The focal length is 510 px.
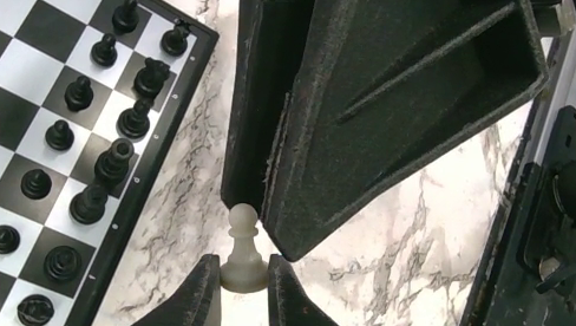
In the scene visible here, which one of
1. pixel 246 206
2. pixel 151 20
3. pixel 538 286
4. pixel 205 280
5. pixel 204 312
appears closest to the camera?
pixel 204 312

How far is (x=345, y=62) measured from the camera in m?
0.120

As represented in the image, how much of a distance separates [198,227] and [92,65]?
0.123 m

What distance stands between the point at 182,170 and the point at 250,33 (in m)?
0.218

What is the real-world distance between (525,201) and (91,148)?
0.398 meters

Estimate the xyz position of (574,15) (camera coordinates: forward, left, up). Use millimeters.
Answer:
(134, -72, 37)

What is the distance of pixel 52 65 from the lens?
0.308 metres

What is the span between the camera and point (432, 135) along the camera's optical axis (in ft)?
0.437

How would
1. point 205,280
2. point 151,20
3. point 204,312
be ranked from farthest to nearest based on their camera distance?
point 151,20 > point 205,280 > point 204,312

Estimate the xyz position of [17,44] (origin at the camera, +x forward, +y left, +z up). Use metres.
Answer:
(0.302, 0.161, 0.070)

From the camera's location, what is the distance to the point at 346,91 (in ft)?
0.400

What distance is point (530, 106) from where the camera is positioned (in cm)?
54.5

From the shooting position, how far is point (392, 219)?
0.420 m

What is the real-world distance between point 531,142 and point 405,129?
453 millimetres

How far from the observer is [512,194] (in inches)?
19.59

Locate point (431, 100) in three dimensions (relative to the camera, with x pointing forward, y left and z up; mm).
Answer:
(133, -37, 16)

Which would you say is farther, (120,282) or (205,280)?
(120,282)

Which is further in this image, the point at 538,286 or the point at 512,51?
the point at 538,286

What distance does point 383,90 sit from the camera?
4.85 inches

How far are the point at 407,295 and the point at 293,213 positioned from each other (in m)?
0.315

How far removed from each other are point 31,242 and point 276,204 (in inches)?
8.32

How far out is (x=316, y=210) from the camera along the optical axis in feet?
0.412
